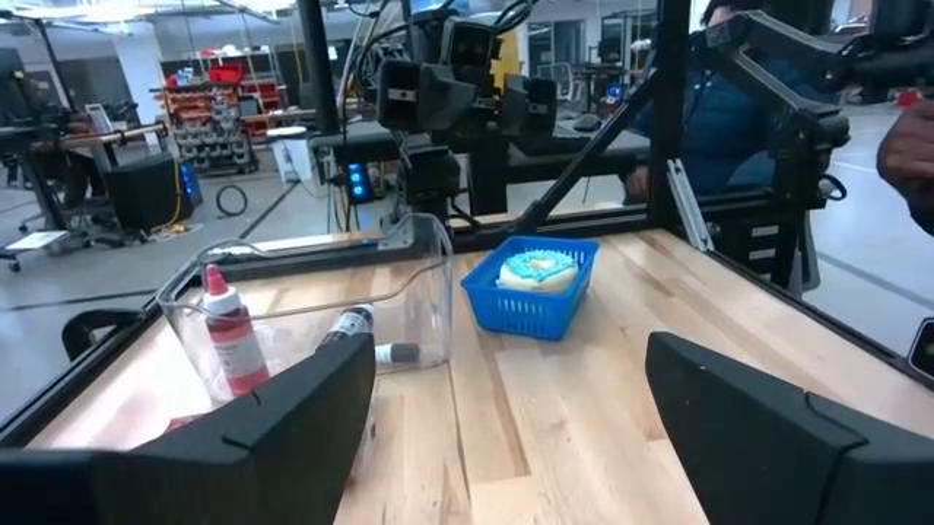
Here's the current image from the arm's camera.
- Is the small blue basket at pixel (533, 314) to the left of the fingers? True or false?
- False.
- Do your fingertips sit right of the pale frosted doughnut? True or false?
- False.
